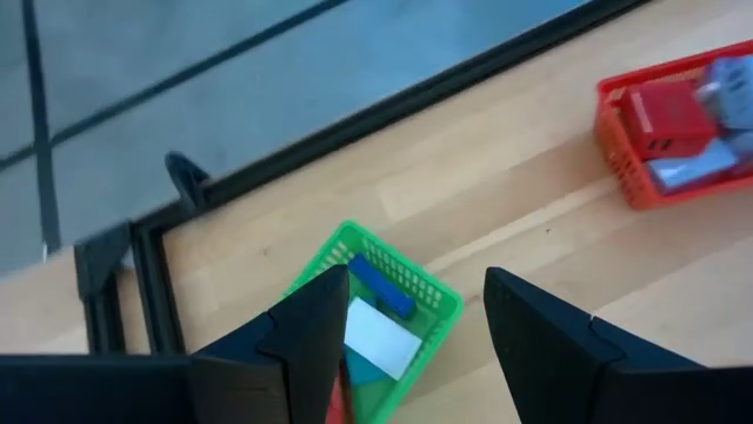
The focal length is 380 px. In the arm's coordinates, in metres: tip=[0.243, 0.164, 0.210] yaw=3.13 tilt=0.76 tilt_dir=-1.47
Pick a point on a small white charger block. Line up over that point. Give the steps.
Small white charger block: pixel (382, 342)
Where the gripper would land: (423, 341)
Error right in the image ≈ -0.031 m
Error up in the image ≈ 0.001 m
Image right, in the arm's axes = (cos(yaw), sin(yaw)) = (cos(3.13), sin(3.13)) = (-1.000, 0.012)
Image up, in the arm's axes = (-sin(yaw), cos(yaw)) = (-0.012, -1.000)
Move = error right × image right + error up × image up = -0.031 × (-1.000, 0.012) + 0.001 × (-0.012, -1.000) = (0.031, -0.001) m
Goal = tip + move = (0.243, 0.164) + (0.031, -0.001) = (0.274, 0.163) m
Distance to move = √(0.031² + (-0.001)²) = 0.031 m
Lined up before the move (within 0.02 m)? 0.031 ≥ 0.02, so no
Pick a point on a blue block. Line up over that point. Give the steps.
Blue block: pixel (395, 300)
Where the gripper would land: (423, 341)
Error right in the image ≈ -0.019 m
Error up in the image ≈ 0.031 m
Image right, in the arm's axes = (cos(yaw), sin(yaw)) = (cos(3.13), sin(3.13)) = (-1.000, 0.012)
Image up, in the arm's axes = (-sin(yaw), cos(yaw)) = (-0.012, -1.000)
Move = error right × image right + error up × image up = -0.019 × (-1.000, 0.012) + 0.031 × (-0.012, -1.000) = (0.019, -0.031) m
Goal = tip + move = (0.243, 0.164) + (0.019, -0.031) = (0.262, 0.133) m
Distance to move = √(0.019² + (-0.031)²) = 0.036 m
Lined up before the move (within 0.02 m)? 0.036 ≥ 0.02, so no
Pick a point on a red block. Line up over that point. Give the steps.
Red block: pixel (671, 127)
Where the gripper would land: (423, 341)
Error right in the image ≈ 0.187 m
Error up in the image ≈ 0.140 m
Image right, in the arm's axes = (cos(yaw), sin(yaw)) = (cos(3.13), sin(3.13)) = (-1.000, 0.012)
Image up, in the arm's axes = (-sin(yaw), cos(yaw)) = (-0.012, -1.000)
Move = error right × image right + error up × image up = 0.187 × (-1.000, 0.012) + 0.140 × (-0.012, -1.000) = (-0.189, -0.138) m
Goal = tip + move = (0.243, 0.164) + (-0.189, -0.138) = (0.054, 0.026) m
Distance to move = √((-0.189)² + (-0.138)²) = 0.234 m
Lined up before the move (within 0.02 m)? 0.234 ≥ 0.02, so no
